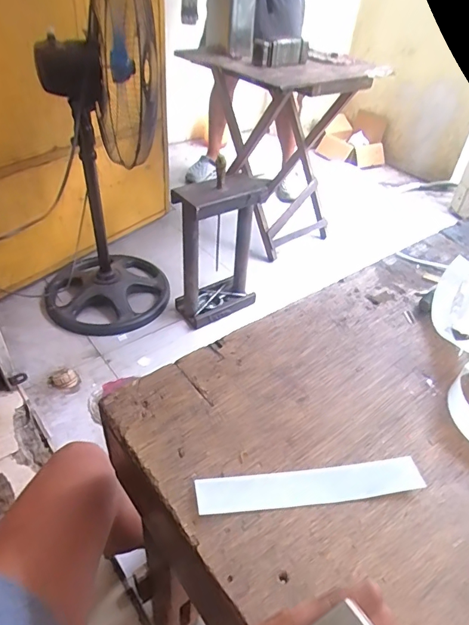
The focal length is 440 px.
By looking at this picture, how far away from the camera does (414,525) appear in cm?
36.2

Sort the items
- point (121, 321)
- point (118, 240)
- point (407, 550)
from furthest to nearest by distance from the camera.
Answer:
point (118, 240) → point (121, 321) → point (407, 550)

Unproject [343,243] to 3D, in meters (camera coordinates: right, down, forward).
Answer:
(0.486, -0.308, 1.945)

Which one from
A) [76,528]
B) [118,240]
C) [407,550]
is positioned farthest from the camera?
[118,240]

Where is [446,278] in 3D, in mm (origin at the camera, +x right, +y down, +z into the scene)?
(275, -44, 570)

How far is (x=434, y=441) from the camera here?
1.395 feet

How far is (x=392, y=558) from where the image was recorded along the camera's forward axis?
34.2cm

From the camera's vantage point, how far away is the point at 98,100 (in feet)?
3.676

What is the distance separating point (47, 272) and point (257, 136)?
0.893 metres

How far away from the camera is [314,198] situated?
1.873 meters

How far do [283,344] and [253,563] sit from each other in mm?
237

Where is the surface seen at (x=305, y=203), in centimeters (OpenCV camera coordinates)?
(29.4, -45.3, 182.4)

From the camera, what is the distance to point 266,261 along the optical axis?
5.867 feet

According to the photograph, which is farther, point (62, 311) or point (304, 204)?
point (304, 204)

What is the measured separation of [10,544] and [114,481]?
0.392ft

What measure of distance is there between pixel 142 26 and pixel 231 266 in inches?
33.30

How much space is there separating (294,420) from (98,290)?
1188 millimetres

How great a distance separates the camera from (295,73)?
1232 mm

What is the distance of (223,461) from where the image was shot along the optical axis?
39.4 centimetres

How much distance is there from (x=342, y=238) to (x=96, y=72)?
1244 millimetres

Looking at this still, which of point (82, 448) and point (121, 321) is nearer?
point (82, 448)

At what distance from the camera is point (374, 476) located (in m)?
0.389

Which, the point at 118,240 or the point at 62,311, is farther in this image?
the point at 118,240
